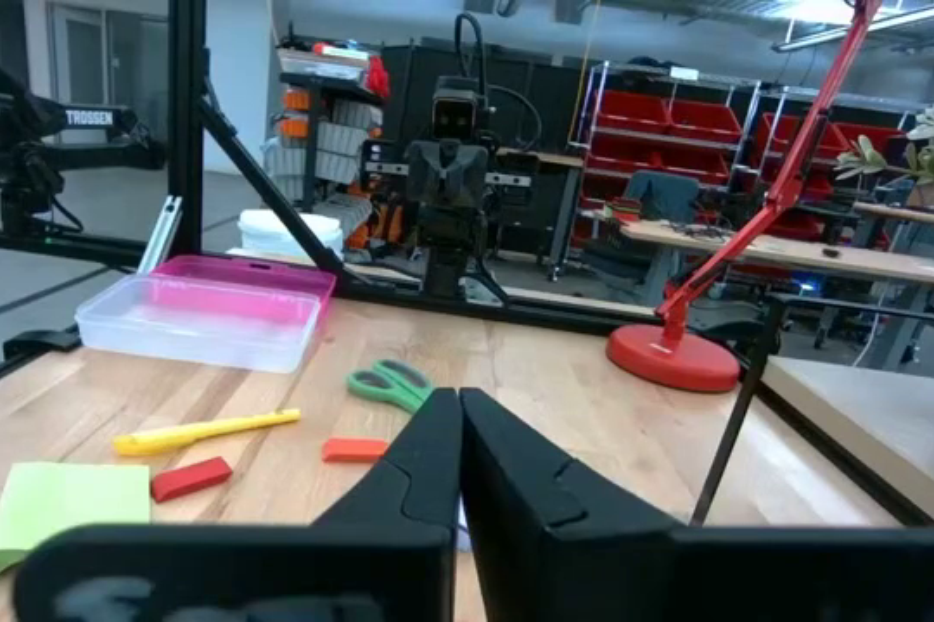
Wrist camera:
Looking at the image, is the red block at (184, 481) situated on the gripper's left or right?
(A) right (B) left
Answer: (B) left
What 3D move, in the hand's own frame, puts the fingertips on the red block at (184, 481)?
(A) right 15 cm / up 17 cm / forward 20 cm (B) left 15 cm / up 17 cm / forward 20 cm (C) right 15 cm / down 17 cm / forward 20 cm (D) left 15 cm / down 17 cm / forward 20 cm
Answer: (D) left 15 cm / down 17 cm / forward 20 cm
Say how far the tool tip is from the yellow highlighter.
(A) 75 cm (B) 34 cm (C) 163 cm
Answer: (B) 34 cm
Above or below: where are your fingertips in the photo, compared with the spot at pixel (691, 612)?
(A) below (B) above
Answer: (B) above
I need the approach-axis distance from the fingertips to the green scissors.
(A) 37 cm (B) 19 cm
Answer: (A) 37 cm
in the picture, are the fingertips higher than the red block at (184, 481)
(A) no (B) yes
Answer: (B) yes
